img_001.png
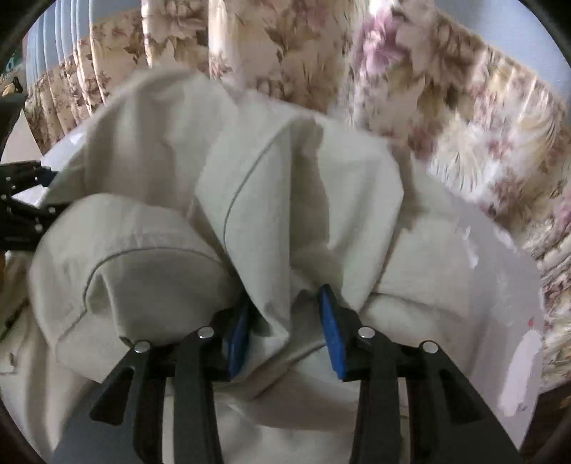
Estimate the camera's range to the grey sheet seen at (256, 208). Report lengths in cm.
9.6
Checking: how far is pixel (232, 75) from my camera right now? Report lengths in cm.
29.0
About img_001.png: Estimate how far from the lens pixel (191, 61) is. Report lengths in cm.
34.8
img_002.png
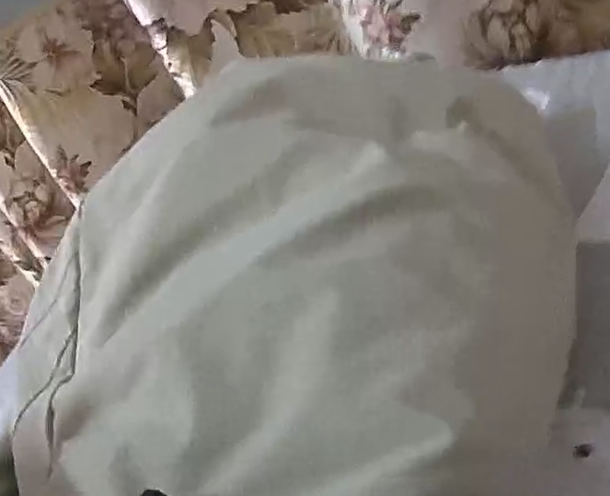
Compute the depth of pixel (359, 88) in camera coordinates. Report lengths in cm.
19.1
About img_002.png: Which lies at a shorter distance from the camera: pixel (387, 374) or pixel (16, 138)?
pixel (387, 374)
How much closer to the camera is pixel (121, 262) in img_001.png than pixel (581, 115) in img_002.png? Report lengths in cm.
22.7
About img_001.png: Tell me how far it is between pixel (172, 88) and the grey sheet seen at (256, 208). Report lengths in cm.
14.1
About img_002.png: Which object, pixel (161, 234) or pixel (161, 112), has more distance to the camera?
pixel (161, 112)
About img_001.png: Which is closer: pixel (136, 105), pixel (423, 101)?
pixel (136, 105)
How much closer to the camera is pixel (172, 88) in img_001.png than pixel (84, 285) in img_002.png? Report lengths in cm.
7.3
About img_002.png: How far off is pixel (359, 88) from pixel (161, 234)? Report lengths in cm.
8.2
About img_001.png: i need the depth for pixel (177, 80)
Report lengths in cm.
13.5
